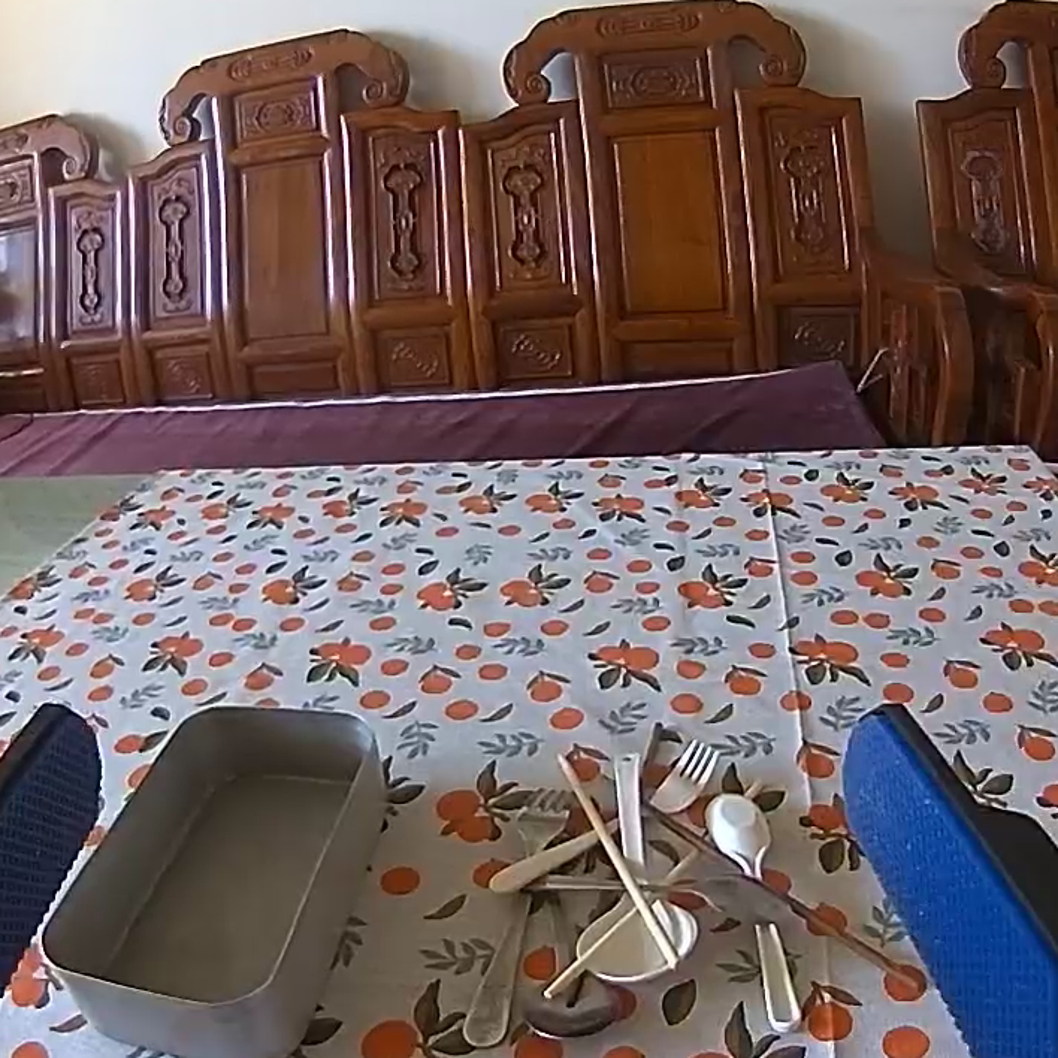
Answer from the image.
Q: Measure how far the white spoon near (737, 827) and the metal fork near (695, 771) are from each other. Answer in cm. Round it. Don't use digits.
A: Seven centimetres
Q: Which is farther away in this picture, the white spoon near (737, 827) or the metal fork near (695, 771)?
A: The metal fork
